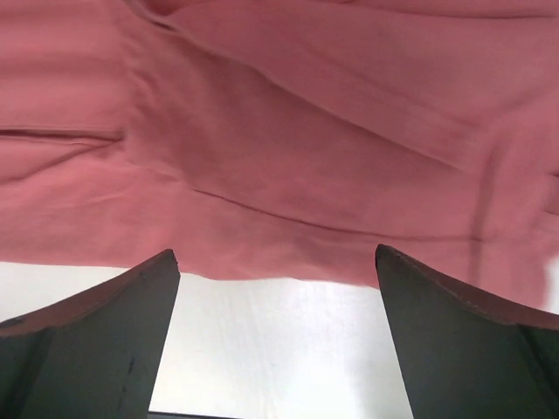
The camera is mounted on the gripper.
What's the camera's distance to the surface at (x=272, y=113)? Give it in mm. Roughly 188 mm.
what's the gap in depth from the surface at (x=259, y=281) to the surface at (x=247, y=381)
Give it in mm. The surface at (x=247, y=381) is farther by 61 mm.
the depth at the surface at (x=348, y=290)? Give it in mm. It's about 243 mm away.
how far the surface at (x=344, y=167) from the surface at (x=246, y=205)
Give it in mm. Close to 66 mm.
